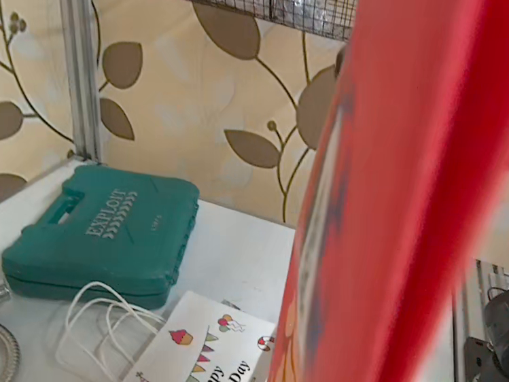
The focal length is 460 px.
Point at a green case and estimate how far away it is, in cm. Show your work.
Position in the image: (114, 230)
Edge pixels: (30, 225), (183, 251)
Size in the image = sqrt((183 - 30)^2 + (251 - 225)^2) = 155 px
Actual size: about 19.0 cm
Depth = focal length * actual size / size in the image = 460 * 19.0 / 155 = 56.4 cm
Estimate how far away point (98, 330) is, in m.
0.530
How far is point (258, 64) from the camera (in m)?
0.751
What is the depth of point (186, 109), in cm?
82.1
